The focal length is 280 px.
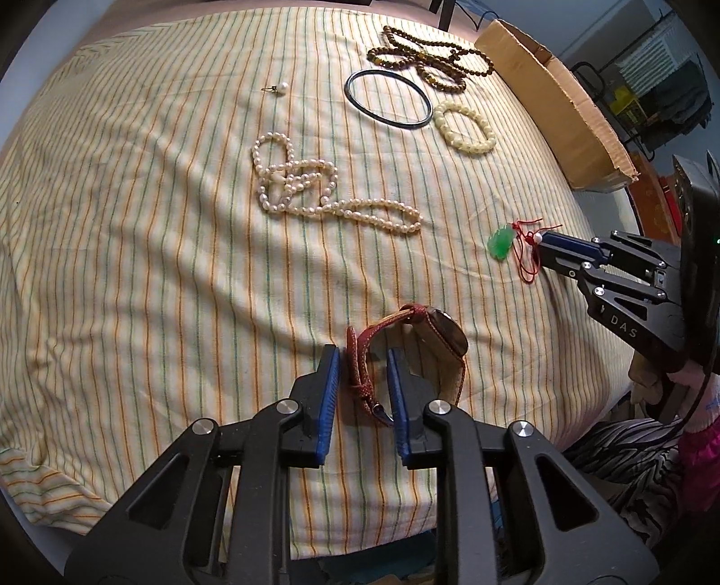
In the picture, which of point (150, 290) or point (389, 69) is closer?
point (150, 290)

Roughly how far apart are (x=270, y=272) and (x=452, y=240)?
0.104 metres

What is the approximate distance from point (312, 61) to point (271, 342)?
0.675 feet

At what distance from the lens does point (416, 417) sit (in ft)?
0.242

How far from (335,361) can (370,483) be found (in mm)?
72

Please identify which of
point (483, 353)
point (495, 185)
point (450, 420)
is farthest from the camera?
point (495, 185)

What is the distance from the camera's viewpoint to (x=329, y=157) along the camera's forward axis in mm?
147

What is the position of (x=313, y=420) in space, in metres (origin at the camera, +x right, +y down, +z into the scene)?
(-0.014, 0.040, 0.073)

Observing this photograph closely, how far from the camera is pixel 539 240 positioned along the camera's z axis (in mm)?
168

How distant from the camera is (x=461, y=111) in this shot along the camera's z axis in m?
0.195

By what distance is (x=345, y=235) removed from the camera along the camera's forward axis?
140 millimetres

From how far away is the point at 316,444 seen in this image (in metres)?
0.067

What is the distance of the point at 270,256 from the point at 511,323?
148 mm

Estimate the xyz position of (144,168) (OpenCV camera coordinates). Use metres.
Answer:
(-0.123, -0.066, 0.112)

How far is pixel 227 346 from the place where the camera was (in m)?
0.113

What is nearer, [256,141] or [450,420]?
[450,420]

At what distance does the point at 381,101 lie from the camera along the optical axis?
170 millimetres
